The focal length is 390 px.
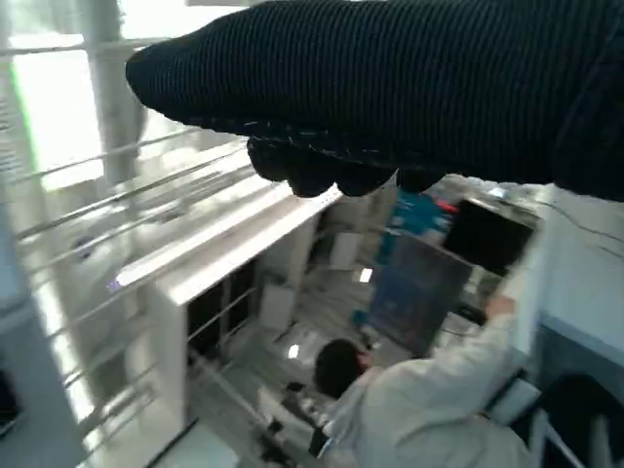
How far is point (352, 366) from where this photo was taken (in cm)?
127.8

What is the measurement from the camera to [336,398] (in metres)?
1.260

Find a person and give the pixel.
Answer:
(429, 418)

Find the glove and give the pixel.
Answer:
[390,88]
